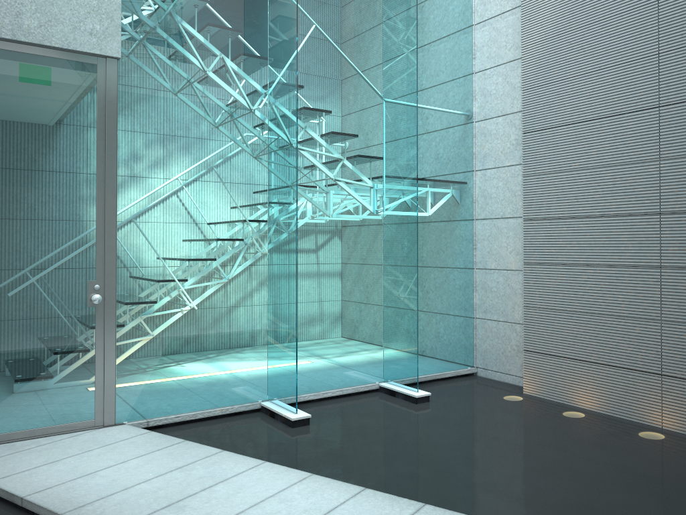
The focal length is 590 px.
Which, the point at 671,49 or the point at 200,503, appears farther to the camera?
the point at 671,49

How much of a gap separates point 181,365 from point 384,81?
244 centimetres

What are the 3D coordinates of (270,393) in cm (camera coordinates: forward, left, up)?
(378, 46, -100)

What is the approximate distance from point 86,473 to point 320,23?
3072mm

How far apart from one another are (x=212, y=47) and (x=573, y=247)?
2642 millimetres

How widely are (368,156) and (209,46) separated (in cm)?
133

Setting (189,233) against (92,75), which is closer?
(92,75)

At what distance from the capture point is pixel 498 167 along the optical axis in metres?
4.70

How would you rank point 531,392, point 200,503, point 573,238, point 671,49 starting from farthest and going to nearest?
point 531,392 > point 573,238 > point 671,49 > point 200,503

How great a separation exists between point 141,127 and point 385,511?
2425 millimetres

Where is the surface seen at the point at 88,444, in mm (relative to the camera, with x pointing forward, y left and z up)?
(2977, 1278, -1039)

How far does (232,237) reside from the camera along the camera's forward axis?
3706 millimetres

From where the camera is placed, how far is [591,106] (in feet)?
12.5

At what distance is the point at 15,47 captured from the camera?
3.06 metres

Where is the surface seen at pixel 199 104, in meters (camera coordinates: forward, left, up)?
(3.60, 0.87, 0.80)

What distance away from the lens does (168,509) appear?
2239 millimetres

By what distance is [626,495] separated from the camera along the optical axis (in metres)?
2.50

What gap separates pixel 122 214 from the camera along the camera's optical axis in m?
3.34

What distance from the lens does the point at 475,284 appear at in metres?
4.88

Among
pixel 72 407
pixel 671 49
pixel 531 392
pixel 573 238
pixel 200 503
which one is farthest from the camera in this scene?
pixel 531 392

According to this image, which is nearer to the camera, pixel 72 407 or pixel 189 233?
pixel 72 407

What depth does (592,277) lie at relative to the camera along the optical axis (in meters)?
3.81

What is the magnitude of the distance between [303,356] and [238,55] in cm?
200
